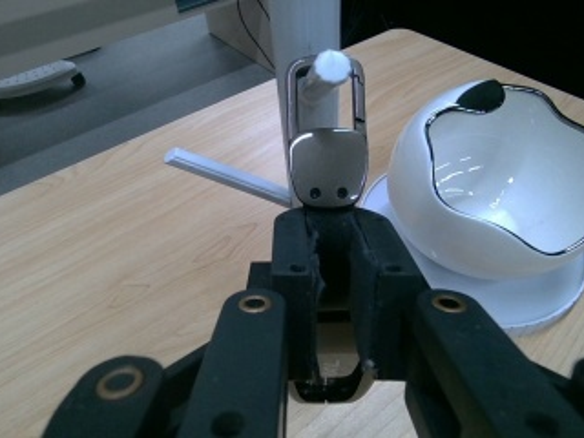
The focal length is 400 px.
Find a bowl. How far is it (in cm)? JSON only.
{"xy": [500, 183], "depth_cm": 30.1}
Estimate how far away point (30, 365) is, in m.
0.264
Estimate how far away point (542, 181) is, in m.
0.282
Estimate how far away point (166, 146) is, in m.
0.419
